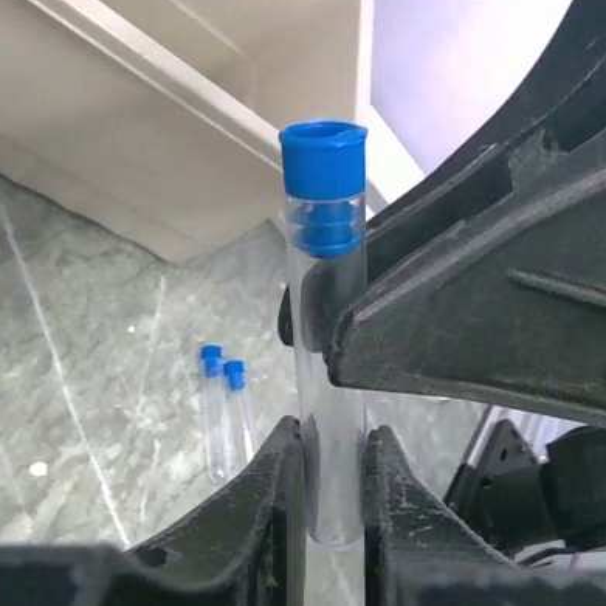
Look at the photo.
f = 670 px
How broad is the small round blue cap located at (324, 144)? 13 mm
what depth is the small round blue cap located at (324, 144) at 101 mm
